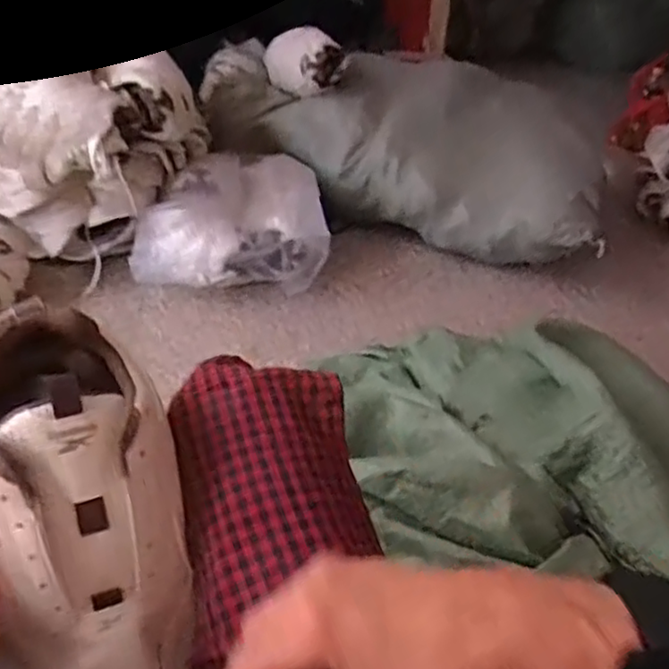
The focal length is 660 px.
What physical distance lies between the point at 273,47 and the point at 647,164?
89.8 centimetres

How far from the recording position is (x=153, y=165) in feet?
4.08

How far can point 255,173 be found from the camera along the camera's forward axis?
1346mm

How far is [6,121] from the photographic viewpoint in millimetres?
1107

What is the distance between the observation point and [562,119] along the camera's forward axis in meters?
1.29

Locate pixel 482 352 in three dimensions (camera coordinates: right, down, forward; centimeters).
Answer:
(22.6, 2.8, 100.9)

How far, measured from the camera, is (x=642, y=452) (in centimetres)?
69.6

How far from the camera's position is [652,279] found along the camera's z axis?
5.447ft

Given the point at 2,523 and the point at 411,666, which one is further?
the point at 2,523

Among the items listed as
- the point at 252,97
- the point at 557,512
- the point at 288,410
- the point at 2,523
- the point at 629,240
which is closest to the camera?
the point at 2,523

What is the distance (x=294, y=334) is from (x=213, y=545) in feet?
2.65

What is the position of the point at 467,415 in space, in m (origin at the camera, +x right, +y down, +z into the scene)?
(0.178, 0.109, 0.887)

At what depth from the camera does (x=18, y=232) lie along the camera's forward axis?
3.911ft

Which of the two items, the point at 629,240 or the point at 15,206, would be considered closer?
the point at 15,206

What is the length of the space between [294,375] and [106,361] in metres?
0.12

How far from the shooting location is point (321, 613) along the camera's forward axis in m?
0.28

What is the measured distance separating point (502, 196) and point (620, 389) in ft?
1.85

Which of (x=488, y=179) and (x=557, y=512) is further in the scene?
(x=488, y=179)

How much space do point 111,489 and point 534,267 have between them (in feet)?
3.76

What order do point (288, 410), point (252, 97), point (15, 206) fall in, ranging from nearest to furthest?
point (288, 410) → point (15, 206) → point (252, 97)

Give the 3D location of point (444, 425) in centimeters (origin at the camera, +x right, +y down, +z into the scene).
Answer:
(12.7, 10.5, 76.0)

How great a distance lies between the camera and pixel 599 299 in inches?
53.84
